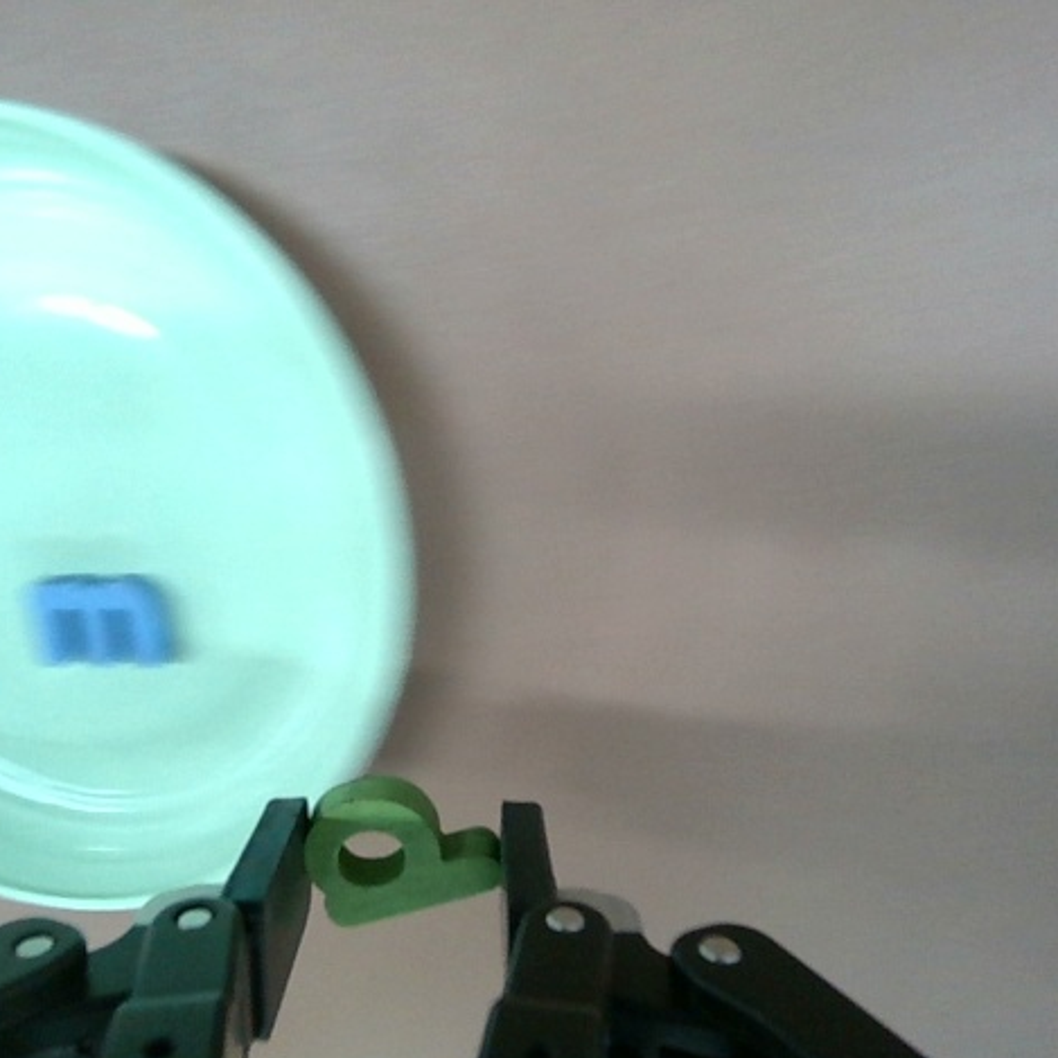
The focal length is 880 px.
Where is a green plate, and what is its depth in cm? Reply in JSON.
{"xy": [71, 576], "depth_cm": 23.0}
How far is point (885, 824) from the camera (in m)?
0.218
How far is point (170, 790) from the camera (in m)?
0.240
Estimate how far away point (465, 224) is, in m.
0.196
